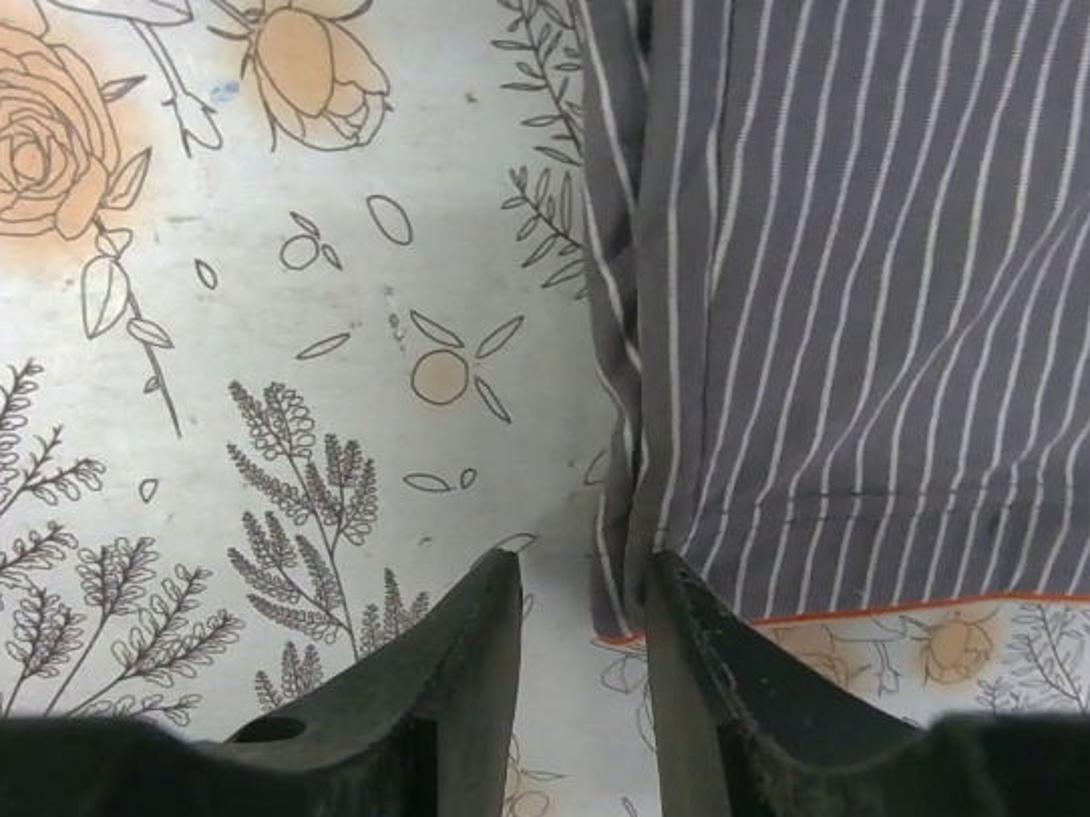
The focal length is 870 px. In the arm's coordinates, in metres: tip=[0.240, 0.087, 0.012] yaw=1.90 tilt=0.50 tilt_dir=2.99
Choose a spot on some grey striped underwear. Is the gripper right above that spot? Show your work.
Grey striped underwear: pixel (1006, 220)
Spot straight below the gripper: (567, 538)
Gap right in the picture ≈ 0.077 m
Gap up in the picture ≈ 0.054 m
Picture right, in the arm's axes = (cos(yaw), sin(yaw)) = (cos(1.90), sin(1.90)) = (-0.323, 0.946)
Picture up, in the arm's axes = (-sin(yaw), cos(yaw)) = (-0.946, -0.323)
Move = gap right · picture right + gap up · picture up = 0.077 · (-0.323, 0.946) + 0.054 · (-0.946, -0.323) = (-0.076, 0.055) m
Target = tip + move = (0.240, 0.087) + (-0.076, 0.055) = (0.164, 0.142) m
Distance to move = √((-0.076)² + 0.055²) = 0.094 m
Lined up (within 0.02 m)? 0.094 ≥ 0.02, so no
